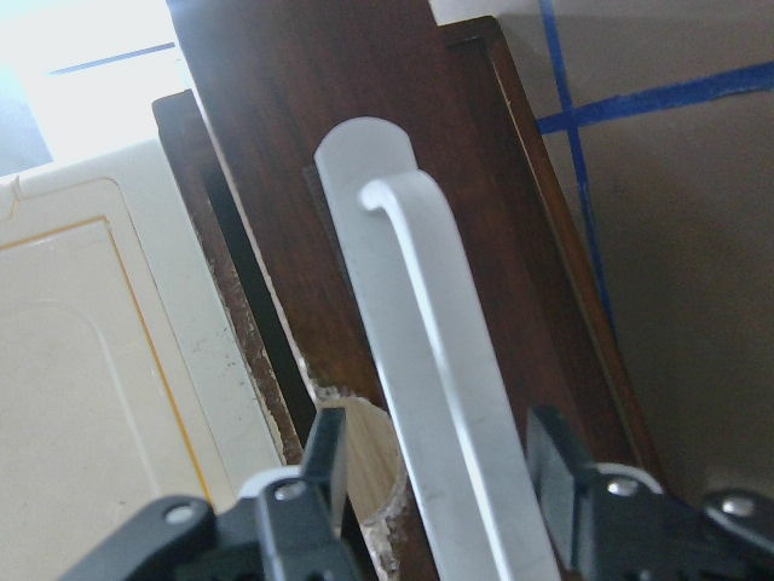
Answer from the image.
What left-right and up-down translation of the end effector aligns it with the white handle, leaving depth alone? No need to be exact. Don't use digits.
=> three millimetres to the left, fourteen millimetres up
